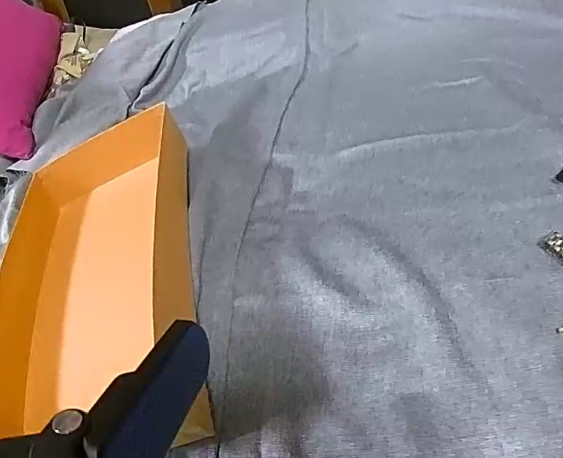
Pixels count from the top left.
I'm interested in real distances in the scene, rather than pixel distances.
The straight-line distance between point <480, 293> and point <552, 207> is 0.102 m.
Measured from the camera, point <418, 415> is 0.249 m away.
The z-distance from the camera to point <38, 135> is 0.679 m.
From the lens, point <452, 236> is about 0.327 m away.
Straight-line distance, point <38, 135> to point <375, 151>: 0.568 m.
